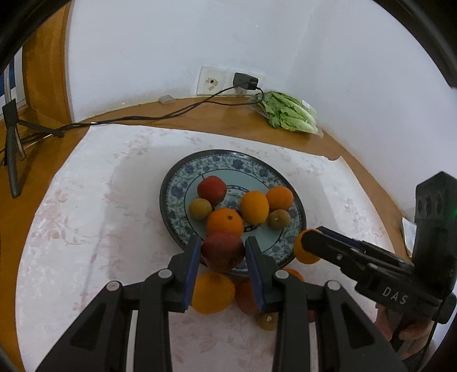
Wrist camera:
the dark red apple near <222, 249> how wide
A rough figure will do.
~30 millimeters
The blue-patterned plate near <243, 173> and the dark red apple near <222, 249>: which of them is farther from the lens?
The blue-patterned plate
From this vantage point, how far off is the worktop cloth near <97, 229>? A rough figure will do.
~146 millimeters
